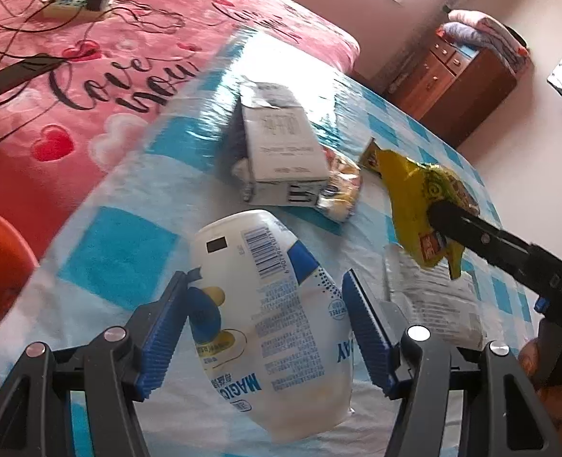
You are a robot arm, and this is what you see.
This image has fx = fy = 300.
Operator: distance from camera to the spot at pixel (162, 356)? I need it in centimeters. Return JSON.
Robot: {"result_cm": 8.1}
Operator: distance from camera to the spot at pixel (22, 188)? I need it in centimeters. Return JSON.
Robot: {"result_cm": 20.9}
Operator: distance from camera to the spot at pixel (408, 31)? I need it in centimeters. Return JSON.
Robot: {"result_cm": 195.7}
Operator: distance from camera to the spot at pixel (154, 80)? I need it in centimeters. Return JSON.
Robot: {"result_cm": 38.7}
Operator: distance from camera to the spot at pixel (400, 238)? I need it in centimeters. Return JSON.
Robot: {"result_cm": 16.8}
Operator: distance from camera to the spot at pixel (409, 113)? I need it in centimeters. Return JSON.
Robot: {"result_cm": 166.8}
